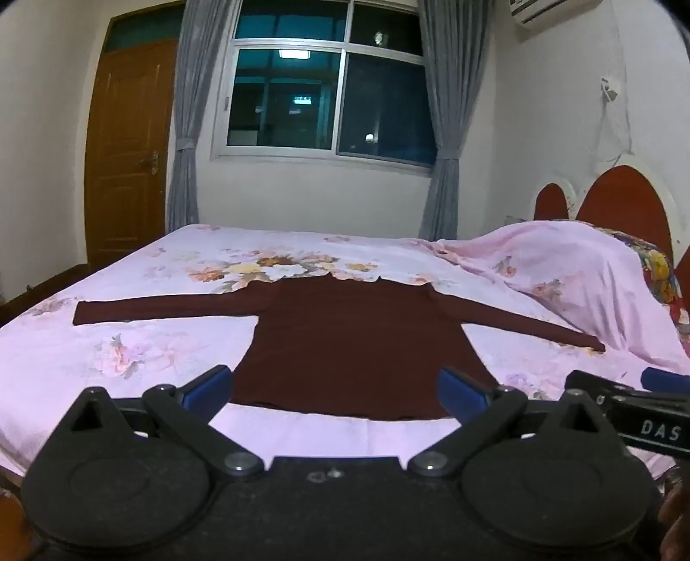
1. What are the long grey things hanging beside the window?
Curtains
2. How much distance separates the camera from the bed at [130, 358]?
Around 0.41 m.
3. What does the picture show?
A bedroom seen from behind a black gripper, with a dark brown long-sleeved top laid flat on a bed with pink floral bedding.
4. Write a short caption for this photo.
A gripper faces a long-sleeved top spread out on a bed.
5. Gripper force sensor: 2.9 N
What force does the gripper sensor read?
The gripper force sensor reads 2.9 N.
